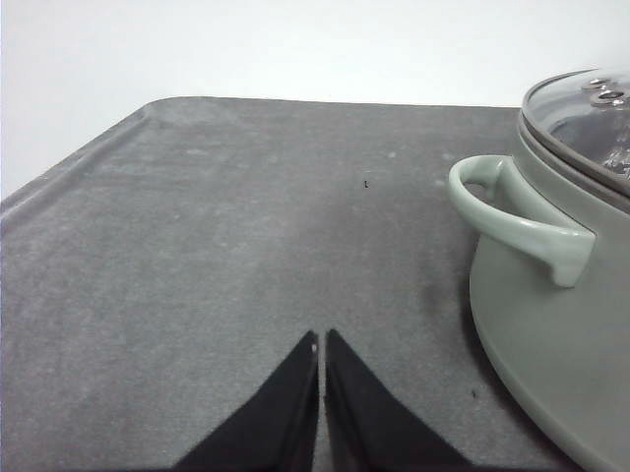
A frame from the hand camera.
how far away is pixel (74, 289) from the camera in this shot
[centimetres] Pixel (74, 289) sits about 32.6 centimetres away.
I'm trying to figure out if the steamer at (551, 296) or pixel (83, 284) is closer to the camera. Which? The steamer at (551, 296) is closer to the camera.
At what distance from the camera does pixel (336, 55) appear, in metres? About 0.678 metres from the camera.
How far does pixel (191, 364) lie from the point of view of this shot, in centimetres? About 26.9 centimetres from the camera.
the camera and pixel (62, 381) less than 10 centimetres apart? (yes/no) no
